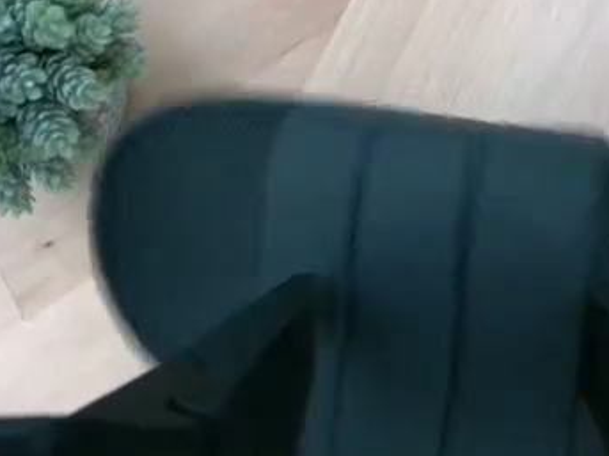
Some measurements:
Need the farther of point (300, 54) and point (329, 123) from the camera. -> Of point (300, 54) and point (329, 123), the one with the larger depth is point (300, 54).
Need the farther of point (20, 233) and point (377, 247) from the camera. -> Of point (20, 233) and point (377, 247), the one with the larger depth is point (20, 233).
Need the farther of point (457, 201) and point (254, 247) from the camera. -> Of point (457, 201) and point (254, 247), the one with the larger depth is point (254, 247).
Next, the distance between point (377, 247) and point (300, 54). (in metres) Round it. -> The direct distance between point (377, 247) and point (300, 54) works out to 0.27 m.
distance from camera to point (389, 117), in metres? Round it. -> The distance between the lens and point (389, 117) is 0.11 m.
